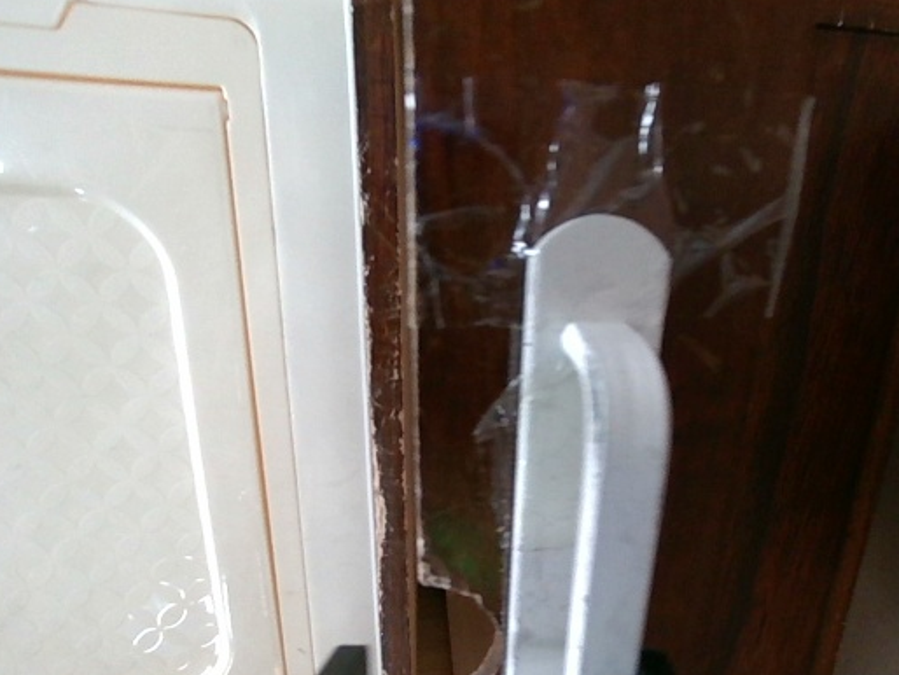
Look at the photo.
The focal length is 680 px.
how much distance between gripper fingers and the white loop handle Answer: 5 cm.
